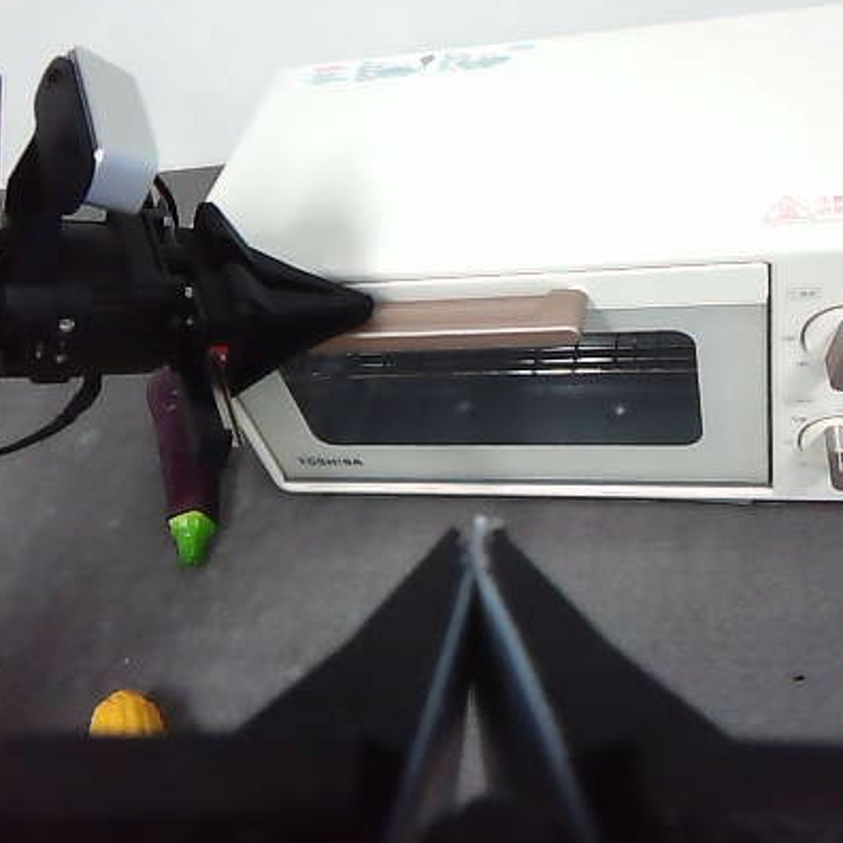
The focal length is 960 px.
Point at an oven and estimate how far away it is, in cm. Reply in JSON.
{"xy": [637, 154], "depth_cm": 47.0}
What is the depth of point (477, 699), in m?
0.120
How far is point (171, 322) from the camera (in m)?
0.404
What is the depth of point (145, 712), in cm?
50.9
